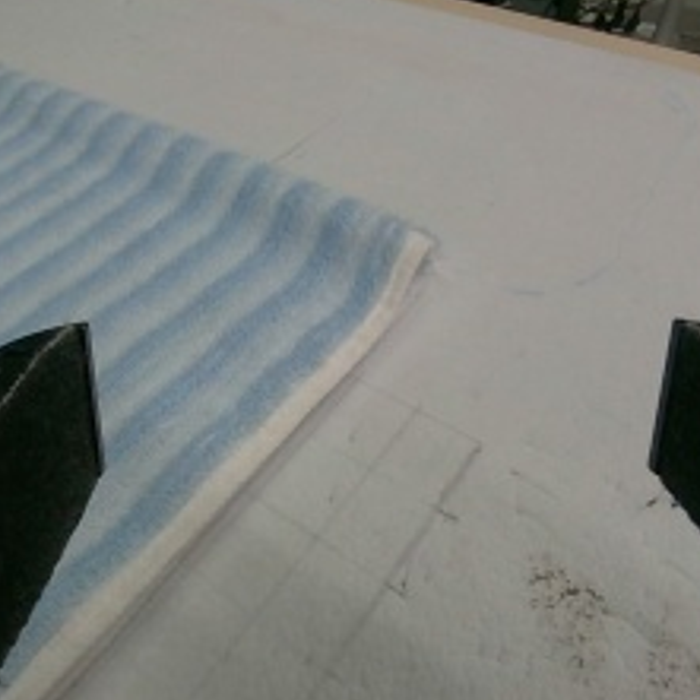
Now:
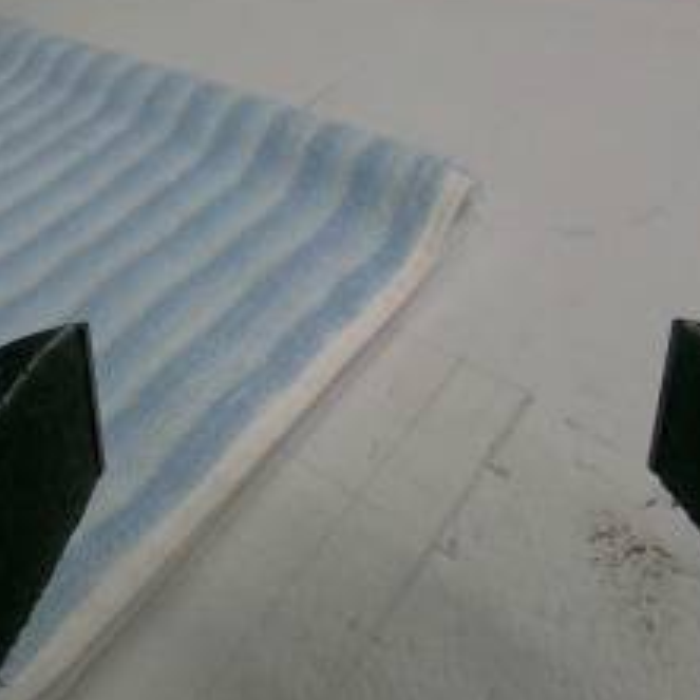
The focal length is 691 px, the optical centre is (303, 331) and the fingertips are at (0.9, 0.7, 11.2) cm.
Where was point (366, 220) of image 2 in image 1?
[332, 275]
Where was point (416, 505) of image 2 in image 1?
[371, 547]
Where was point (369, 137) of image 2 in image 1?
[336, 195]
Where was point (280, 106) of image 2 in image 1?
[254, 161]
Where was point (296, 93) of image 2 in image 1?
[267, 148]
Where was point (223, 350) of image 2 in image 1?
[193, 396]
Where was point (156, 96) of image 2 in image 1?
[136, 146]
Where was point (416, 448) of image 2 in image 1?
[372, 493]
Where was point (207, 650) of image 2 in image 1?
[172, 684]
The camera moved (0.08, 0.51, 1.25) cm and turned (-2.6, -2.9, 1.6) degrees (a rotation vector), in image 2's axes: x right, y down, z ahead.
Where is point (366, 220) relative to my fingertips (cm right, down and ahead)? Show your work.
Match in image 1: (332, 275)
Lens distortion: small
Corrected for the turn = (332, 275) rotated by (2.6, 2.9, -1.6) degrees = (365, 242)
Shift in y = 242 − 220 = 22 px
Pixels from centre = 242 − 331 = -89 px
Depth = (focal length × move down − pixels from centre × move ahead) ÷ shift = (691 × 0.51 − (-89) × 1.25) ÷ 22 = (352.41 − (-111.25)) ÷ 22 = 463.66 ÷ 22 = 21.1 cm
Right of the camera = (x − centre x) × depth ÷ focal length = (366 − 303) × 21.1 ÷ 691 = 1.9 cm
Down from the camera = (y − centre y) × depth ÷ focal length = (220 − 331) × 21.1 ÷ 691 = -3.4 cm
Offset = (right, down, depth) − fingertips = (1.9, -3.4, 21.1) − (0.9, 0.7, 11.2) = (1.0, -4.1, 9.9) cm
Is that point where the fingertips would close? no
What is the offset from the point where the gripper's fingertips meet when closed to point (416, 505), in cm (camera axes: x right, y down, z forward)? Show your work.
Match in image 1: (371, 547)
Lens distortion: small
Corrected for the turn = (371, 547) rotated by (2.6, 2.9, -1.6) degrees = (411, 512)
Shift in y = 512 − 505 = 7 px, too small to triangulate
Estimated depth ≈ 15.2 cm
Right of the camera = (x − centre x) × depth ÷ focal length = (416 − 303) × 15.2 ÷ 691 = 2.5 cm
Down from the camera = (y − centre y) × depth ÷ focal length = (505 − 331) × 15.2 ÷ 691 = 3.8 cm
Offset = (right, down, depth) − fingertips = (2.5, 3.8, 15.2) − (0.9, 0.7, 11.2) = (1.6, 3.1, 4.0) cm
Is that point where the fingertips would close? no
